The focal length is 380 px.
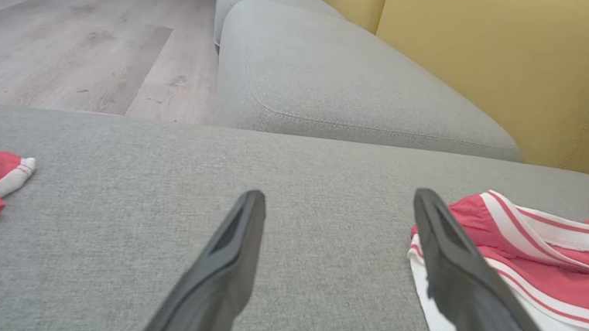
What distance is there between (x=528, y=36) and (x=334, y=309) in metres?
0.838

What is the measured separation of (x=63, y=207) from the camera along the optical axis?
0.767 feet

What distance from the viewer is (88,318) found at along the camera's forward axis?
17.6 cm

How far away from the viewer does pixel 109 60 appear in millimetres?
1527

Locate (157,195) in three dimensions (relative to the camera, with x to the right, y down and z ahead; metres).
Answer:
(-0.089, 0.020, 0.260)

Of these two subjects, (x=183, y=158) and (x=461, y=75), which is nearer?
(x=183, y=158)

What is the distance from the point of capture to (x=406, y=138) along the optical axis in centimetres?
61.8

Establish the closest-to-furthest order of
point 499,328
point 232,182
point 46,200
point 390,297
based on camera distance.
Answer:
point 499,328 < point 390,297 < point 46,200 < point 232,182

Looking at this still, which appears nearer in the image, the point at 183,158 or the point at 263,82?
the point at 183,158

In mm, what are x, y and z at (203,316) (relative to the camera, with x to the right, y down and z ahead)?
(-17, 28, 71)

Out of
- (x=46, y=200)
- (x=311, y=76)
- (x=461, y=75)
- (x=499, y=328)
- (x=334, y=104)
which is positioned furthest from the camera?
(x=461, y=75)

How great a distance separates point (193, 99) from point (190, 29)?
1.034m

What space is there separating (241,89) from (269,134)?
10.77 inches

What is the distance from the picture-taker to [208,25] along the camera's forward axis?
2.433 m

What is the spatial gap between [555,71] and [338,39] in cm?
51.7

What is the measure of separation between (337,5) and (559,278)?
6.776ft

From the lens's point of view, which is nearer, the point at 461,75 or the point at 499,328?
the point at 499,328

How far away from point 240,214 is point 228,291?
2.2 centimetres

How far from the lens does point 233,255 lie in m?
0.083

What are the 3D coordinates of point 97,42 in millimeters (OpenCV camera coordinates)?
(-828, -518, 1687)

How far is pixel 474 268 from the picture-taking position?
0.238ft

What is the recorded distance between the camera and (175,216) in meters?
0.245

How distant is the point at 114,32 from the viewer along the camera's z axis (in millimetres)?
1868
